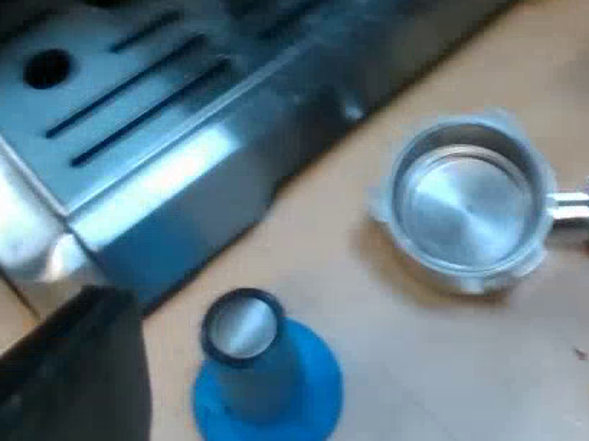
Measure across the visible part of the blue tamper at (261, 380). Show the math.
Physical span ≈ 5.0 cm
Opposite edges: (199, 371), (344, 394)
Span in the image = √((344 − 199)² + (394 − 371)²) = 147 px
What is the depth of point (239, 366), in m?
0.24
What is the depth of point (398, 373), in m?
0.31
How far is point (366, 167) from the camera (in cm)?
35.5
